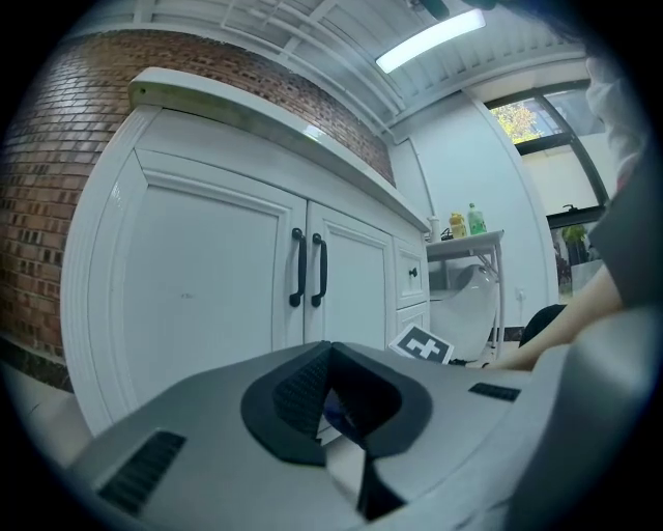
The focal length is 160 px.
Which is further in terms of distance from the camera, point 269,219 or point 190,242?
point 269,219

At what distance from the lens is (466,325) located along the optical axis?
2.372 ft

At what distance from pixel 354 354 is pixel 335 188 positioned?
0.329 m

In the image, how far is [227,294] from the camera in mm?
179

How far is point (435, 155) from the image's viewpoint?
1.416 meters

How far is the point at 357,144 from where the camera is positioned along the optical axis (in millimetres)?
1385

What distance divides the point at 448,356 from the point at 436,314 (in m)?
0.876

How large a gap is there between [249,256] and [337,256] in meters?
0.164

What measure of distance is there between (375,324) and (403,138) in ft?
8.197

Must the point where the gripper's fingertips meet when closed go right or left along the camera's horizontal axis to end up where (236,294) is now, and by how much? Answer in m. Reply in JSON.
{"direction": "left", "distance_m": 0.131}

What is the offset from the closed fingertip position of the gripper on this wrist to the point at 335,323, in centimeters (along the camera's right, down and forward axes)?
(0.2, 6.0, 17.2)

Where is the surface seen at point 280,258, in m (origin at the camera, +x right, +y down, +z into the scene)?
(-0.076, -0.006, 0.234)

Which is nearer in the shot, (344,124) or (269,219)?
(269,219)

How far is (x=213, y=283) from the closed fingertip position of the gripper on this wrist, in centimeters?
16.6

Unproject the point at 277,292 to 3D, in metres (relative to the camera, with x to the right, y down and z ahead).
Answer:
(-0.078, 0.045, 0.223)

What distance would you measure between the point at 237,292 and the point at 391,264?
1.287 feet

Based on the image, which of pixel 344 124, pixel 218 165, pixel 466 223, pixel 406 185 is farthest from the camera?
pixel 406 185

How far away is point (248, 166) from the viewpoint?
20.7cm

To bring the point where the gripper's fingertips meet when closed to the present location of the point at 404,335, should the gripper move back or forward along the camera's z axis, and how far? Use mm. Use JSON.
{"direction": "forward", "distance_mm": 41}

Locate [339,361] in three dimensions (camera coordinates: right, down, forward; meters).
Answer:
(0.006, 0.064, 0.091)

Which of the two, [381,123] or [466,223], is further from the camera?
[381,123]

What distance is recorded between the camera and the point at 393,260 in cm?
44.9

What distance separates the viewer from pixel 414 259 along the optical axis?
0.573m

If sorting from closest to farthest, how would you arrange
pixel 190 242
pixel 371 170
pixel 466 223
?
pixel 190 242 → pixel 371 170 → pixel 466 223

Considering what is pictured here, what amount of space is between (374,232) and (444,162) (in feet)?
6.019

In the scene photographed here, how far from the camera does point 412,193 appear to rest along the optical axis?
162.6 centimetres

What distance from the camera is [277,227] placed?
9.32 inches
